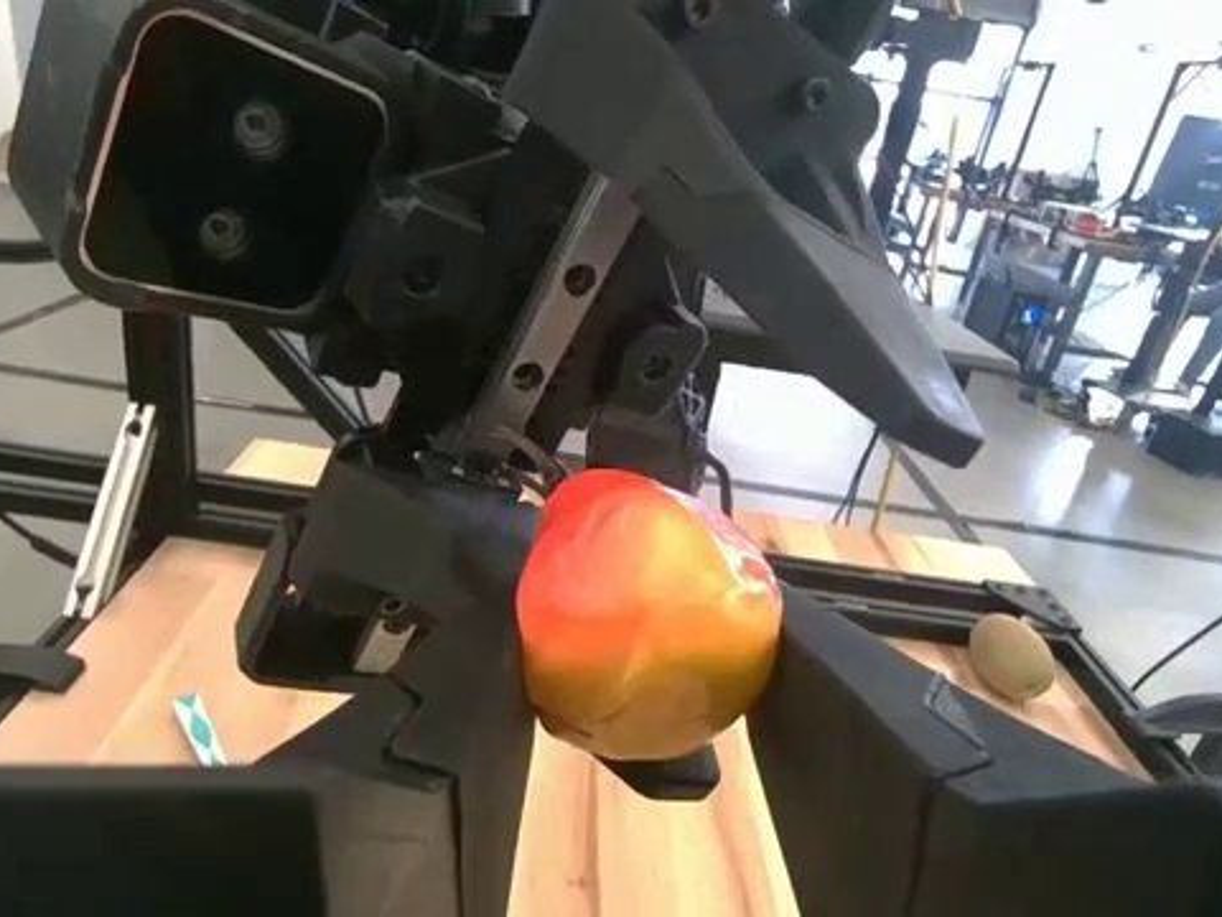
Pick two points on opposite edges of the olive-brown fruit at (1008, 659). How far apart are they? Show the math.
Physical size ≈ 5.2 cm
Edges: (985, 683), (1034, 634)
Size in pixels = √((1034 − 985)² + (683 − 634)²) = 69 px
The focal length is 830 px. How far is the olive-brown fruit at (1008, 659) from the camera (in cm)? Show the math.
Distance from the camera = focal length × physical size ÷ size in pixels = 830 × 5.2 ÷ 69 = 62.6 cm
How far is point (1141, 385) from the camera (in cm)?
399.0
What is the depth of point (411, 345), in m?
0.15
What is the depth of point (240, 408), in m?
2.72
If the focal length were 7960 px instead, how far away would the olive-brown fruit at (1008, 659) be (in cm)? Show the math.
Distance from the camera = focal length × physical size ÷ size in pixels = 7960 × 5.2 ÷ 69 = 599.9 cm
